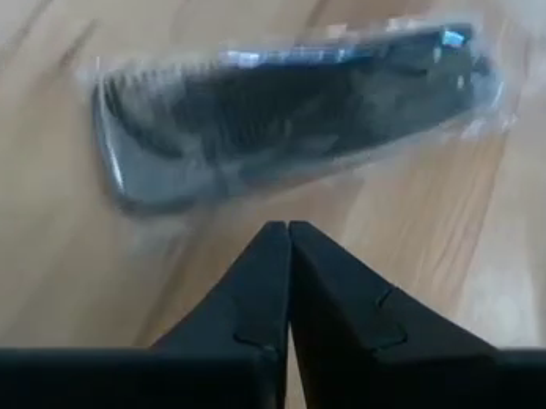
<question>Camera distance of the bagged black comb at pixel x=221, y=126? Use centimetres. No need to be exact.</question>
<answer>Roughly 12 cm</answer>
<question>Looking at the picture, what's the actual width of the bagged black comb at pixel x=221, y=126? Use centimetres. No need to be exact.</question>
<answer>Roughly 3 cm</answer>
